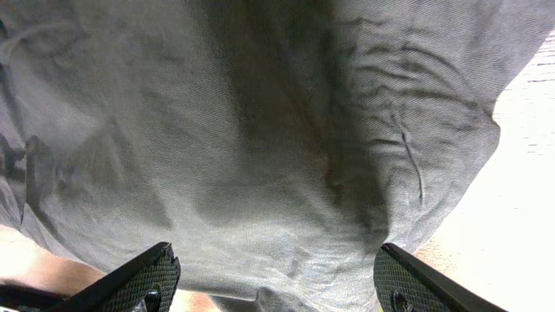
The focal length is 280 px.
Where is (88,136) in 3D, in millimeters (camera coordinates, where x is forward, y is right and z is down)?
(167, -112, -11)

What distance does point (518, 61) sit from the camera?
0.333 ft

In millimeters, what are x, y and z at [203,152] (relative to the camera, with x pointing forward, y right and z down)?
(147, -37, -1)

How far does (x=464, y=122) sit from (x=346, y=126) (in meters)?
0.048

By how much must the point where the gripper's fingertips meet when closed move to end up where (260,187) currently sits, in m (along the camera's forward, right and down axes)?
(0.052, -0.007, -0.018)

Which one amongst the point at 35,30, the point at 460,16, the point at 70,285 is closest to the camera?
the point at 460,16

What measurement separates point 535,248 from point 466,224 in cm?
3.7

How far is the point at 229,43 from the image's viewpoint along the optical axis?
0.120 m

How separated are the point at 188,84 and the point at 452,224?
0.510 feet

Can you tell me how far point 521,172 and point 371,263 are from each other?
0.083m

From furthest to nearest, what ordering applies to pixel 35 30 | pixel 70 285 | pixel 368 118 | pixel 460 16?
pixel 70 285 → pixel 35 30 → pixel 368 118 → pixel 460 16

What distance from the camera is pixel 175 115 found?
14.3cm

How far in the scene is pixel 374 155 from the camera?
0.129 m

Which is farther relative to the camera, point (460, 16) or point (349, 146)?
point (349, 146)

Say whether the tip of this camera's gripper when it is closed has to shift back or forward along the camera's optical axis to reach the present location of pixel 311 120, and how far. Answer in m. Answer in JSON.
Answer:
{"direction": "forward", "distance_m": 0.035}

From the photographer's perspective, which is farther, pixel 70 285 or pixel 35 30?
pixel 70 285

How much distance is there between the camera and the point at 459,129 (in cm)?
11.8

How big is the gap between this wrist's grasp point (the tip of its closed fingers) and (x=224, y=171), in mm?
65

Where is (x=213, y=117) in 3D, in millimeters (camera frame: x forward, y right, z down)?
(137, -30, -18)

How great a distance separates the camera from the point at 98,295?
0.059 meters

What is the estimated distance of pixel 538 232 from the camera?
14.0cm

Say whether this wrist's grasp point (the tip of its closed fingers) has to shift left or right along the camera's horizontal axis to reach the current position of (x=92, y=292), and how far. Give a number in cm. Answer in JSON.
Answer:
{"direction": "left", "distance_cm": 3.9}

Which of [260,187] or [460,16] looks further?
[260,187]

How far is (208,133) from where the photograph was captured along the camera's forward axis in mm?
142

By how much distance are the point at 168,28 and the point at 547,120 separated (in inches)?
6.33

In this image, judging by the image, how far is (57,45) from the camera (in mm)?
145

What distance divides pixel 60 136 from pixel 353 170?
178 mm
